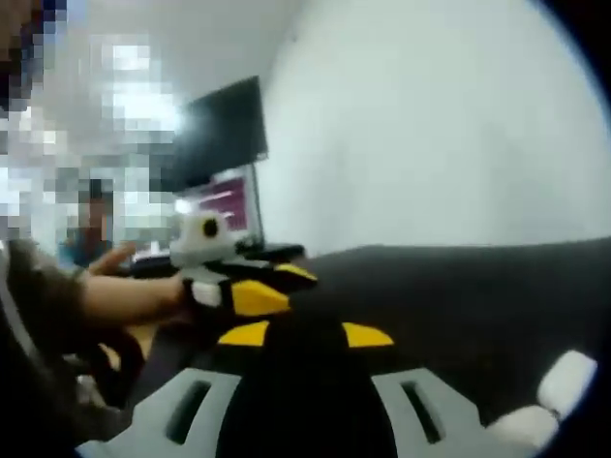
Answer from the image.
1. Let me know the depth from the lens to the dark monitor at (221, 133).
approx. 67.9 cm
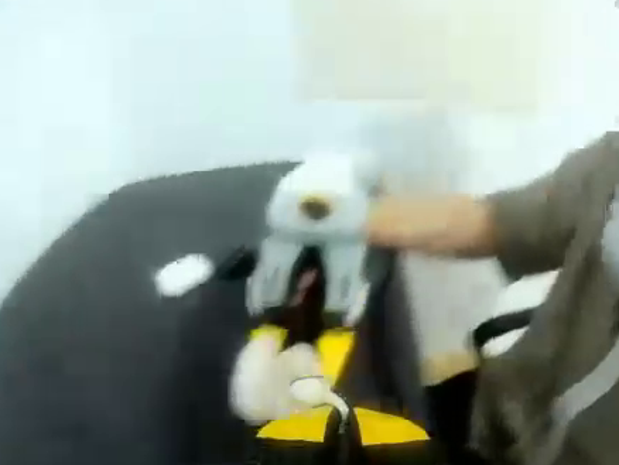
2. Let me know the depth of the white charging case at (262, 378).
approx. 16.9 cm
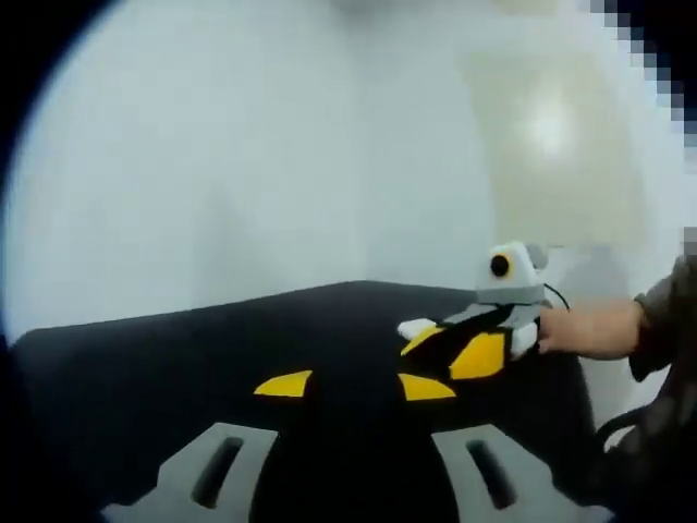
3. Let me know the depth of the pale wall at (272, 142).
approx. 56.0 cm
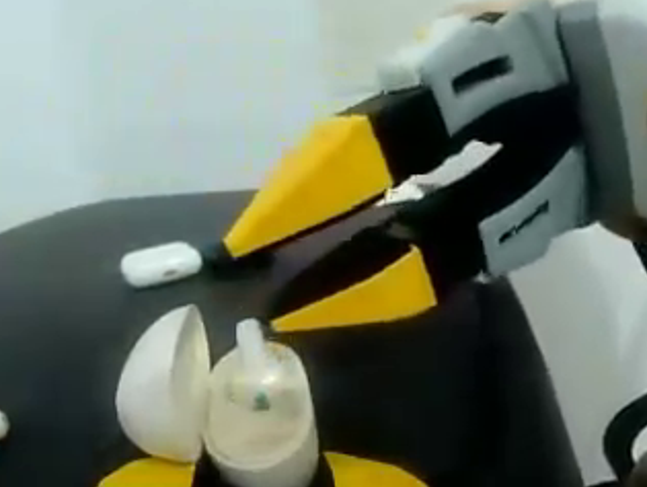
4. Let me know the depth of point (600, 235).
approx. 61.2 cm
